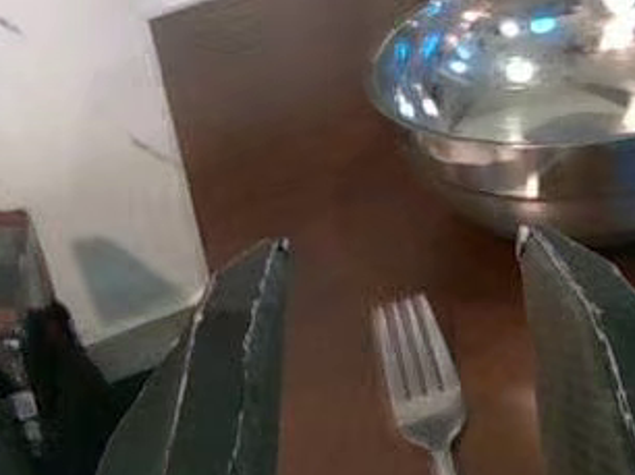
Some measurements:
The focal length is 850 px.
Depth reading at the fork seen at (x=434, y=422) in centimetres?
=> 27.8 centimeters
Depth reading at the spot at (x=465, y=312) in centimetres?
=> 31.4 centimeters
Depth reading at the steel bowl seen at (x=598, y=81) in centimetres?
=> 35.1 centimeters
